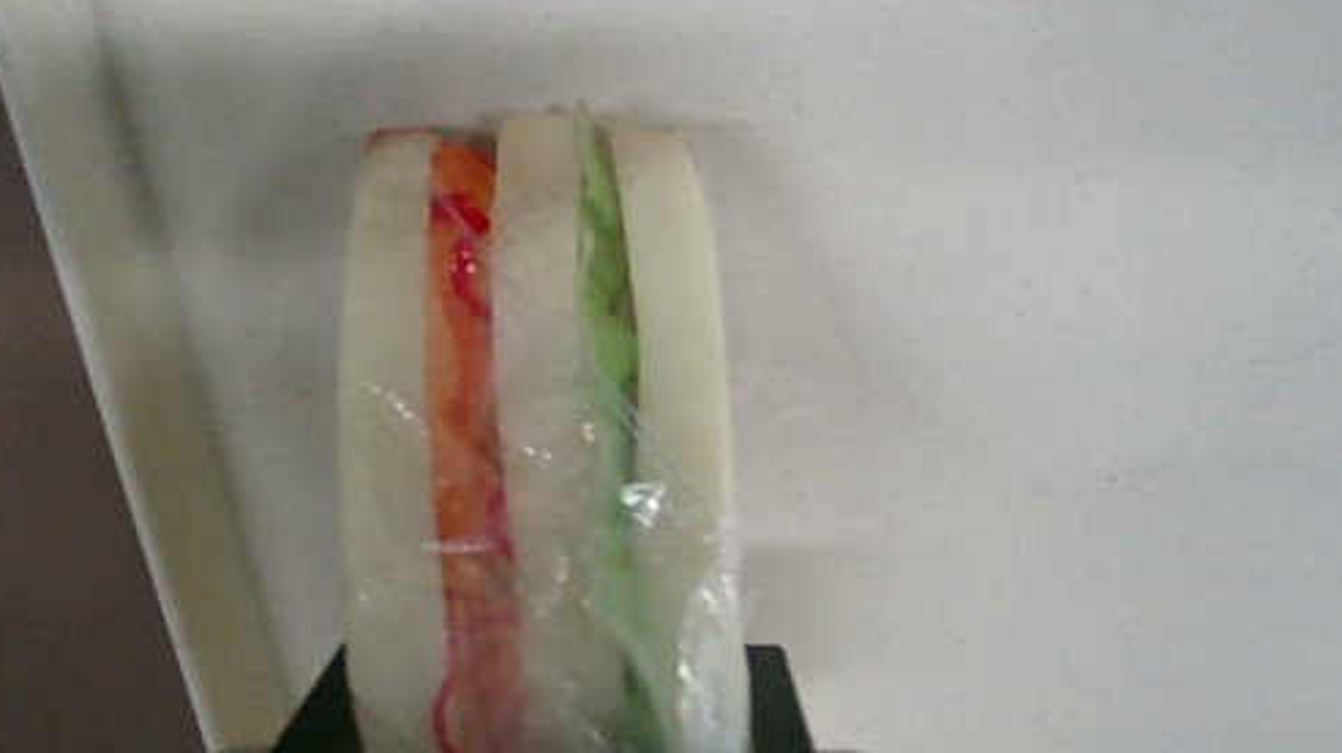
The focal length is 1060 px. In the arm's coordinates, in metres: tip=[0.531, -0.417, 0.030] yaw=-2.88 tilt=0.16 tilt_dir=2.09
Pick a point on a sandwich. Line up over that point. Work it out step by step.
Sandwich: pixel (544, 503)
Where the gripper would land: (570, 594)
Error right in the image ≈ 0.000 m
Error up in the image ≈ 0.049 m
Image right, in the arm's axes = (cos(yaw), sin(yaw)) = (cos(-2.88), sin(-2.88)) = (-0.966, -0.259)
Image up, in the arm's axes = (-sin(yaw), cos(yaw)) = (0.259, -0.966)
Move = error right × image right + error up × image up = 0.000 × (-0.966, -0.259) + 0.049 × (0.259, -0.966) = (0.013, -0.047) m
Target = tip + move = (0.531, -0.417) + (0.013, -0.047) = (0.544, -0.464) m
Length of the move = √(0.013² + (-0.047)²) = 0.049 m
Lined up to begin with (within 0.02 m)? 0.049 ≥ 0.02, so no
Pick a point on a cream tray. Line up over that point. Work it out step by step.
Cream tray: pixel (1076, 94)
Where the gripper would land: (570, 594)
Error right in the image ≈ 0.081 m
Error up in the image ≈ 0.087 m
Image right, in the arm's axes = (cos(yaw), sin(yaw)) = (cos(-2.88), sin(-2.88)) = (-0.966, -0.259)
Image up, in the arm's axes = (-sin(yaw), cos(yaw)) = (0.259, -0.966)
Move = error right × image right + error up × image up = 0.081 × (-0.966, -0.259) + 0.087 × (0.259, -0.966) = (-0.056, -0.105) m
Target = tip + move = (0.531, -0.417) + (-0.056, -0.105) = (0.475, -0.522) m
Length of the move = √((-0.056)² + (-0.105)²) = 0.119 m
Lined up to begin with (within 0.02 m)? 0.119 ≥ 0.02, so no
